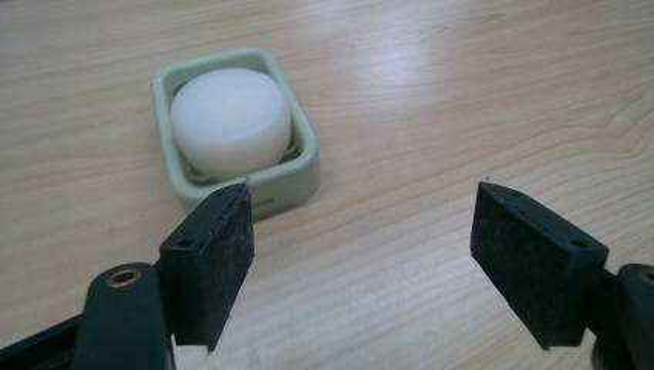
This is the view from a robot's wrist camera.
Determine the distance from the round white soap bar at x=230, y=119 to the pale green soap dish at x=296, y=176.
4.6 centimeters.
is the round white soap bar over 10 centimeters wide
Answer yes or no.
No.
